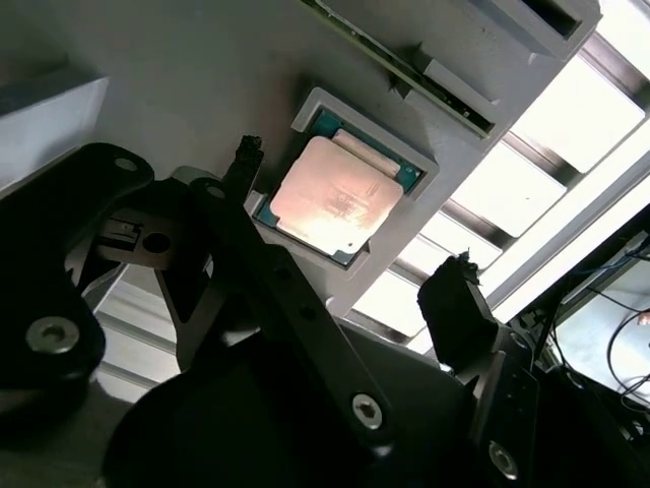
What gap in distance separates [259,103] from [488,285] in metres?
0.145

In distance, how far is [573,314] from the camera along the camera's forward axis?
1165 millimetres

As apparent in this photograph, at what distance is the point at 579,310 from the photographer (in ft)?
3.795

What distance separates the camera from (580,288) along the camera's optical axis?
3.231 ft

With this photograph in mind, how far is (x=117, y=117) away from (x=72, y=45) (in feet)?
0.091

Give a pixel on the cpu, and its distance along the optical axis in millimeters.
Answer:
[330, 194], 159 millimeters

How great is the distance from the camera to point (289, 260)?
9.3cm

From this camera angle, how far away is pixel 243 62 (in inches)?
5.77

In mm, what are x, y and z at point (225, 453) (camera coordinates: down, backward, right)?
(29, -55, -13)

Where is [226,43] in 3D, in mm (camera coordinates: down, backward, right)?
(-71, -143, -34)

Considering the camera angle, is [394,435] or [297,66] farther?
[297,66]

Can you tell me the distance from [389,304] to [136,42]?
0.165 m

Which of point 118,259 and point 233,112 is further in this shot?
point 233,112

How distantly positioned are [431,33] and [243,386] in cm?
13.1

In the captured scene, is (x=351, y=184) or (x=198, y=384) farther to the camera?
(x=351, y=184)

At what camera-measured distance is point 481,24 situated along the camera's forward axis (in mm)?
138

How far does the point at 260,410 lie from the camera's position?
0.210ft

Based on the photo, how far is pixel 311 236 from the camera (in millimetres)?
171
